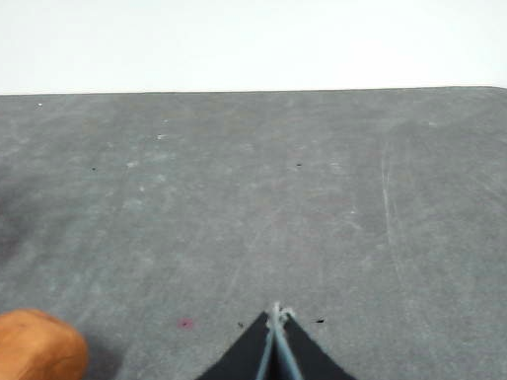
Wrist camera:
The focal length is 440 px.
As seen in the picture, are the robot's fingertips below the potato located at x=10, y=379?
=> No.
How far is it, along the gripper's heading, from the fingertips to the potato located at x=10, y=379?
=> 4.7 cm.
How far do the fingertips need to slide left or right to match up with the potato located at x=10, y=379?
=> 11.9 cm left.
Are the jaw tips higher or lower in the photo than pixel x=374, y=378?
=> Higher.
